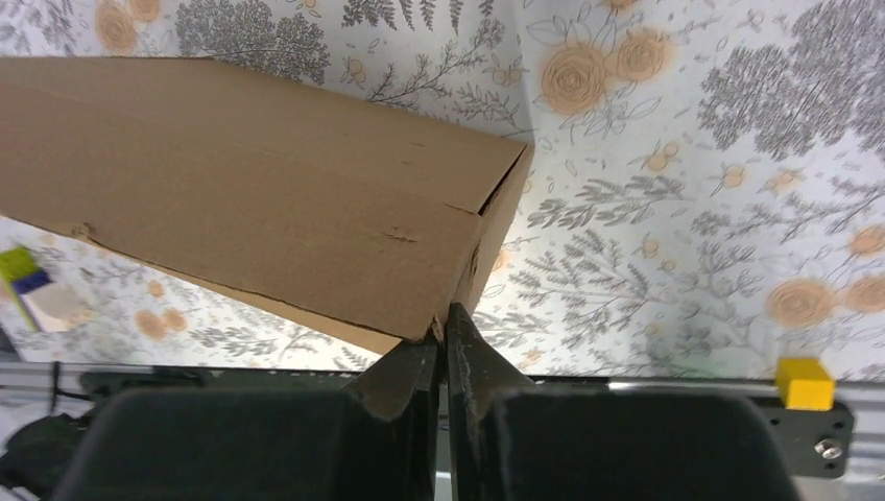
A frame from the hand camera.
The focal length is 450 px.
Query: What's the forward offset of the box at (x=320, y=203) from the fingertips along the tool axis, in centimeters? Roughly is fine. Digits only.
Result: 3
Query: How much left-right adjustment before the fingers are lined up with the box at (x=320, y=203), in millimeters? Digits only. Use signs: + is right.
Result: -41
